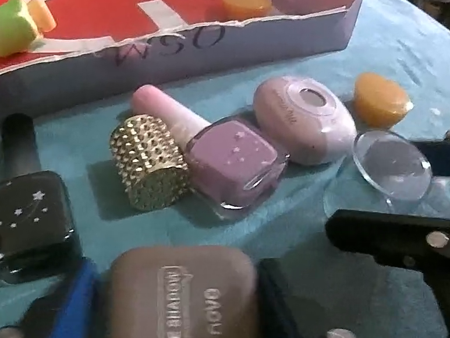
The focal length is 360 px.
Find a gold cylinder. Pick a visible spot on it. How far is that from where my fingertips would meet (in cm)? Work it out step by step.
Where the fingertips would meet: pixel (171, 268), depth ~ 13.1 cm
Gold cylinder: pixel (147, 157), depth ~ 13.2 cm
Ahead = object depth - fingertip depth = 13.2 - 13.1 = 0.1 cm
Right of the fingertips ~ -0.9 cm
Down from the fingertips ~ -4.1 cm
Total distance = sqrt(ahead**2 + right**2 + down**2) = sqrt(0.1**2 + (-0.9)**2 + (-4.1)**2) = 4.2 cm
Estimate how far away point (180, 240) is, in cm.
13.5
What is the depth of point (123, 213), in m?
0.142
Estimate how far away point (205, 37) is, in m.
0.169
